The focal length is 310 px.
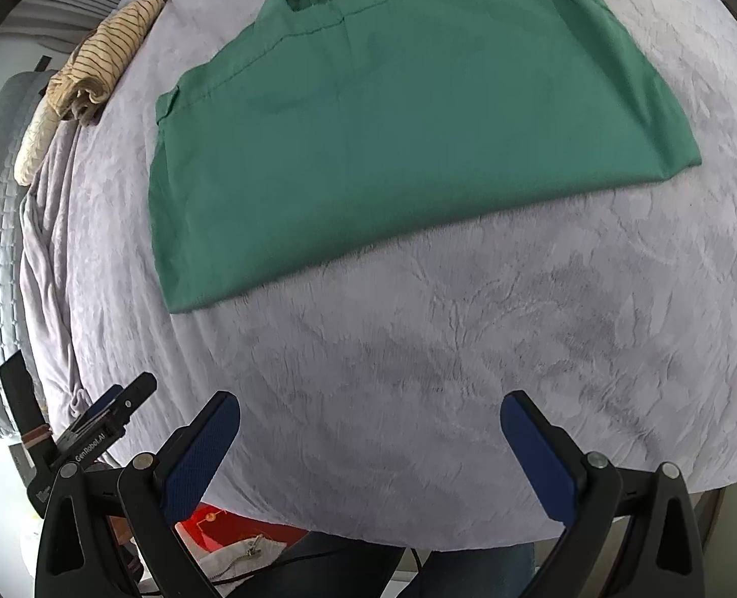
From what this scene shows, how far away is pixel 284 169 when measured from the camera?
0.227 metres

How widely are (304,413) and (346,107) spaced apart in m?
0.246

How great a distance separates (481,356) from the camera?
189 mm

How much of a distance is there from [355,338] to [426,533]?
18.1 centimetres

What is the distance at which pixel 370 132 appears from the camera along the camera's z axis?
0.652ft

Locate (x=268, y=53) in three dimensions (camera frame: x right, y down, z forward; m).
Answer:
(-0.103, -0.253, 0.234)

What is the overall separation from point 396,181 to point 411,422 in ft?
0.544

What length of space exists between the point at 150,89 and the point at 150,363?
44.1 centimetres

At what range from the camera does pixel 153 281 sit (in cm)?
32.9

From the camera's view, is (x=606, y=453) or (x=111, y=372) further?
(x=111, y=372)

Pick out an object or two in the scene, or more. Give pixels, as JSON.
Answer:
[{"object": "cream pillow", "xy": [34, 149]}, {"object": "striped beige garment", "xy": [100, 68]}]

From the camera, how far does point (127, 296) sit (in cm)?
36.6

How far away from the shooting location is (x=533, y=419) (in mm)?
82

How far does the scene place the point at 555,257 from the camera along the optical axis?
169mm

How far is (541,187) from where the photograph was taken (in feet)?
0.529

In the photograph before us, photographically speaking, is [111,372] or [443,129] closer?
[443,129]

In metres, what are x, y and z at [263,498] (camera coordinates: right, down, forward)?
(-0.114, 0.215, 0.274)

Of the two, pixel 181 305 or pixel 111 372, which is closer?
pixel 181 305
